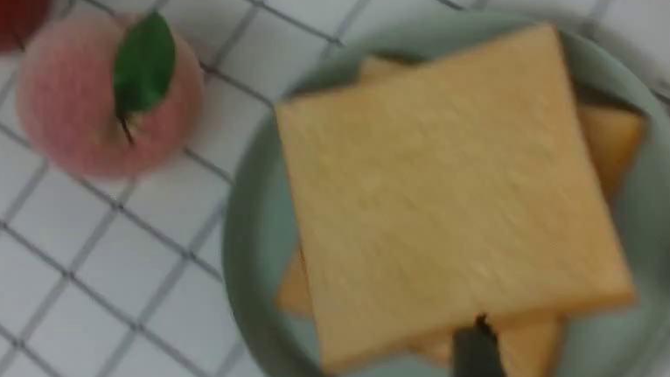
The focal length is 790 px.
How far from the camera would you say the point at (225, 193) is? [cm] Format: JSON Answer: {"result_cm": 37.6}
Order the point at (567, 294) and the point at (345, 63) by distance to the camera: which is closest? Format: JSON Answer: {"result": "point at (567, 294)"}
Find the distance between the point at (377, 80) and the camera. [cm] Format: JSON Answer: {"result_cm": 31.4}
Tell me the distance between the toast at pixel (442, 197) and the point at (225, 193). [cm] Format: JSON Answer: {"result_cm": 12.4}
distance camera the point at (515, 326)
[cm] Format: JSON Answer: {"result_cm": 28.4}
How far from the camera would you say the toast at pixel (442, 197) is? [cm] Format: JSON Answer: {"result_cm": 29.3}
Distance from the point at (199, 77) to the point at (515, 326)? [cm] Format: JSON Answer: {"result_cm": 18.1}
